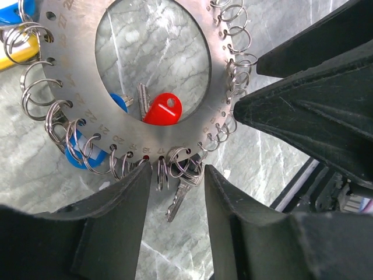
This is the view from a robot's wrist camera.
1. For a two-finger grasp, how wide is the red-headed key at (163, 110), in centimetres?
2.4
2. Tell me the distance between the blue-headed key at (119, 102) and the red-headed key at (163, 110). Answer in centimetres.
2.9
3. Between the bare silver key at (181, 195) and the blue-headed key at (119, 102), which is at greater depth?
bare silver key
